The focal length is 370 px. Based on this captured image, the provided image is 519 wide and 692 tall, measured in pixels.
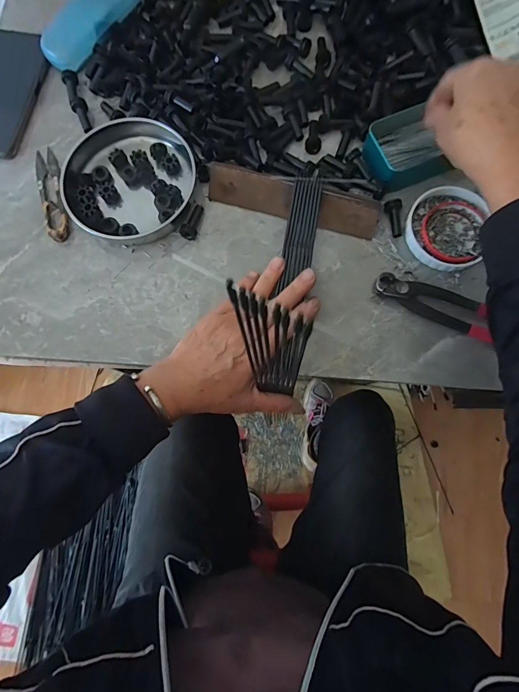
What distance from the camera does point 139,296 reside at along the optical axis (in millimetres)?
398

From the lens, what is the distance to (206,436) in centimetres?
61.4

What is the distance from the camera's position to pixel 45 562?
1077mm

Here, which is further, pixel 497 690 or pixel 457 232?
pixel 457 232

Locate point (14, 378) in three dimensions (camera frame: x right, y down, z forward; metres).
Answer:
(-0.810, 0.108, 1.240)

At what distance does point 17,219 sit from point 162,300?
0.640 ft

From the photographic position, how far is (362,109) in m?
0.430

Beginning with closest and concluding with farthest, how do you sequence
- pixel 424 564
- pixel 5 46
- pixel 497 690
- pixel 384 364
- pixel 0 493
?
pixel 497 690 → pixel 0 493 → pixel 384 364 → pixel 5 46 → pixel 424 564

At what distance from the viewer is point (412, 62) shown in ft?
1.401

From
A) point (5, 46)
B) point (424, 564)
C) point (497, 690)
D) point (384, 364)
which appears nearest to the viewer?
point (497, 690)

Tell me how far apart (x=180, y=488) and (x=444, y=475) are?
0.894 metres

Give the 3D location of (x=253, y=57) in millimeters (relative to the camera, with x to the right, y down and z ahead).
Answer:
(-7, -347, 450)

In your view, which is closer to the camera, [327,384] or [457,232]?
[457,232]

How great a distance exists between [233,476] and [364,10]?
685mm

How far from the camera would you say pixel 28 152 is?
443 mm

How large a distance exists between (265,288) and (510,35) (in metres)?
0.443

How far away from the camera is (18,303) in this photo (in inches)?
15.79

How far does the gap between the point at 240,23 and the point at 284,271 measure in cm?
34.1

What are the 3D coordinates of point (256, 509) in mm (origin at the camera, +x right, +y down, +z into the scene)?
(-6, 384, 880)

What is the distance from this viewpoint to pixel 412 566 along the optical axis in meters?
1.102

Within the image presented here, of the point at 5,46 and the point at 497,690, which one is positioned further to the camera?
the point at 5,46

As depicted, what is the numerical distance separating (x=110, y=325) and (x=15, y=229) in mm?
163

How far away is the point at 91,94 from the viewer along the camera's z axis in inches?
17.98
